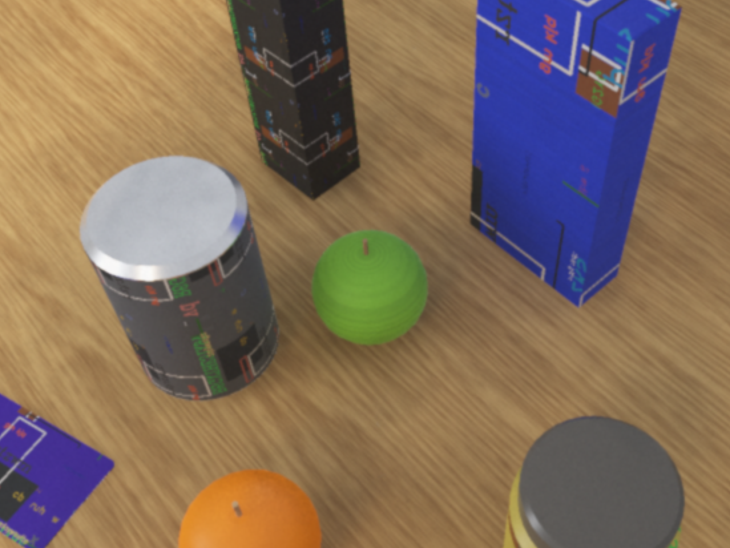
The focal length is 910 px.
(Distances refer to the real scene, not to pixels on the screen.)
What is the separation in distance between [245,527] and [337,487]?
0.08 m

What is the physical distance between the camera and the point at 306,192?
0.56 m

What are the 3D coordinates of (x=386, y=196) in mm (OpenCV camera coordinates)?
(13, -48, 558)

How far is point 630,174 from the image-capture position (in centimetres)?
43.3

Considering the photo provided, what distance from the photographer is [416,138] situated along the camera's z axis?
587 mm

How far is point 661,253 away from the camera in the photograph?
51.5 centimetres

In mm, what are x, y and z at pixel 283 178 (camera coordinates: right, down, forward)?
(-50, -60, 572)

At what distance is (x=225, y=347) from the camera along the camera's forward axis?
1.452ft

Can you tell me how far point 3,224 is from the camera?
22.21 inches

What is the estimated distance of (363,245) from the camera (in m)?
0.45

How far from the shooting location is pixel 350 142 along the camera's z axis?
0.55m

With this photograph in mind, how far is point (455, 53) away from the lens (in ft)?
2.09

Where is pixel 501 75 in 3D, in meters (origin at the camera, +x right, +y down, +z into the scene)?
(0.066, -0.096, 0.432)

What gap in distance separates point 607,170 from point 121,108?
0.35 metres
